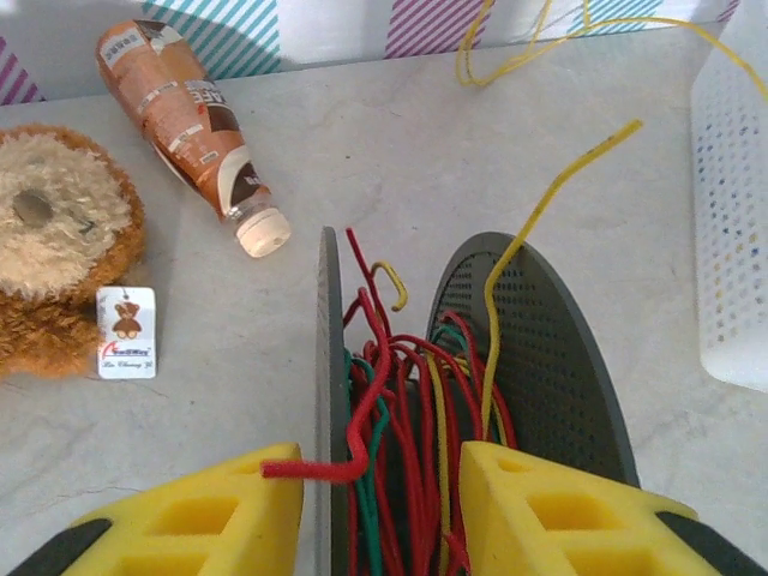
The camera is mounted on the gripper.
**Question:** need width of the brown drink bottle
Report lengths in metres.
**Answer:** Measured across, the brown drink bottle comes to 0.053 m.

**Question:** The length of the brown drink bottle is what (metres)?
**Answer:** A ruler laid along the brown drink bottle would read about 0.167 m.

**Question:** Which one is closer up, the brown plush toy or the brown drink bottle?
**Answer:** In this photo, of the brown plush toy and the brown drink bottle, the one closer to the camera is the brown plush toy.

